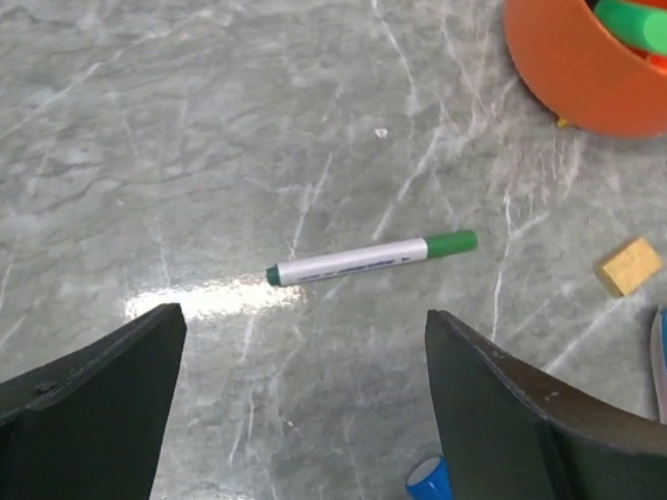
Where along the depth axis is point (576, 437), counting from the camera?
Depth: 0.063 m.
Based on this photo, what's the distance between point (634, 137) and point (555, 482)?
I'd say 0.312 m.
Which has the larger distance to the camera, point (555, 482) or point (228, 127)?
Point (228, 127) is farther.
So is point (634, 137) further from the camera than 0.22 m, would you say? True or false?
true
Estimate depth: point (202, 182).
0.322 m or so.
